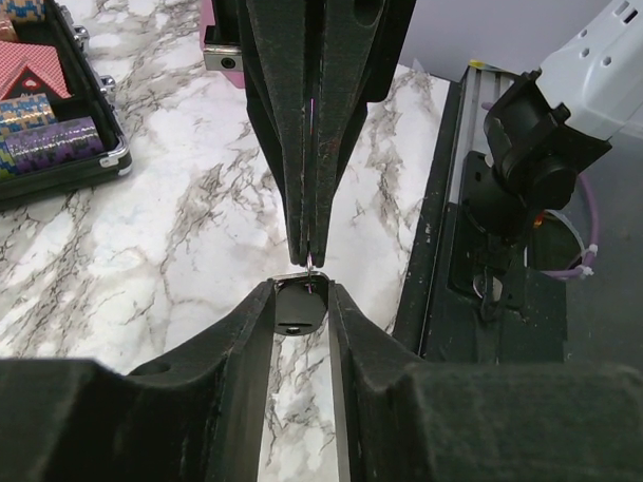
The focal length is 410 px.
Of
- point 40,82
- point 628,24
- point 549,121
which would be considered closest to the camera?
point 628,24

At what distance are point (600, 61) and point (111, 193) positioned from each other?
1.298 feet

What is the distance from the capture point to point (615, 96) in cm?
27.7

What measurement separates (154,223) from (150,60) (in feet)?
0.81

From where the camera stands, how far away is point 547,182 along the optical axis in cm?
32.1

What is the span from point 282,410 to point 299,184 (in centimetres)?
21.3

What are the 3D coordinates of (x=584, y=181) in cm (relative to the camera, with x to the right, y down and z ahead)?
(31.8, -7.1, 49.7)

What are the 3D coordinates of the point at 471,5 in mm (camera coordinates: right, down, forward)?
(202, -318, 554)

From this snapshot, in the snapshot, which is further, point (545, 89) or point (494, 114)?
point (494, 114)

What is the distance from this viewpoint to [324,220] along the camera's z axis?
0.449ft

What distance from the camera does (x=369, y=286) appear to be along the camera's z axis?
36.6 centimetres

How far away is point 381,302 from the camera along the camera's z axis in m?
0.36

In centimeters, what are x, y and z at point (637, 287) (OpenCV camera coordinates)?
(32.1, 4.7, 41.8)

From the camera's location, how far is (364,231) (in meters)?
0.40

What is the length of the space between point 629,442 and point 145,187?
40.5 cm

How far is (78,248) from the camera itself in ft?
1.10

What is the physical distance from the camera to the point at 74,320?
30.2cm

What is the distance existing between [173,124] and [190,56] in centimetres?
13.1

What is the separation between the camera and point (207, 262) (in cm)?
34.9

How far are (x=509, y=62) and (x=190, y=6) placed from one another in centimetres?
46.4

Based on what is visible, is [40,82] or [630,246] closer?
[40,82]

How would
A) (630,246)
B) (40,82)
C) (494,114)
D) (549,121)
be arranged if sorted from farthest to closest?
(630,246) → (40,82) → (494,114) → (549,121)

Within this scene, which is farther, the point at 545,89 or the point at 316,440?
the point at 545,89
